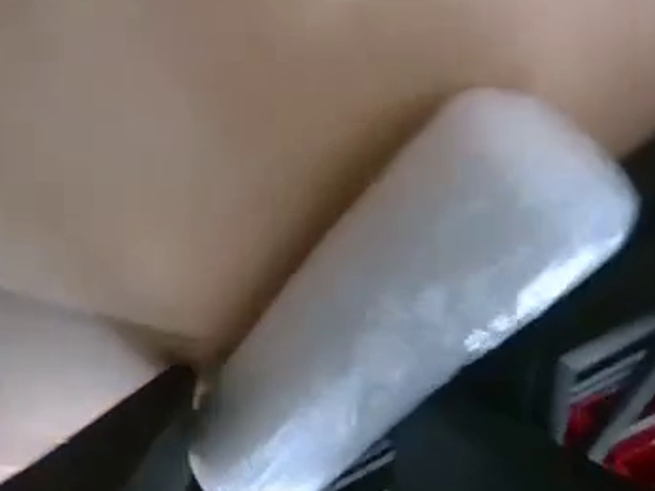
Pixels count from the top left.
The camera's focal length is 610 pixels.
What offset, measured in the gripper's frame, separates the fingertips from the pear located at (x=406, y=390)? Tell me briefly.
I can't tell, because I don't see any pear.

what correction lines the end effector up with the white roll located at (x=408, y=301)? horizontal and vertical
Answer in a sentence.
To center the white roll located at (x=408, y=301) on the tool axis, the gripper moves 0.009 m right and 0.029 m up.

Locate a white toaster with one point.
I don't see a white toaster.

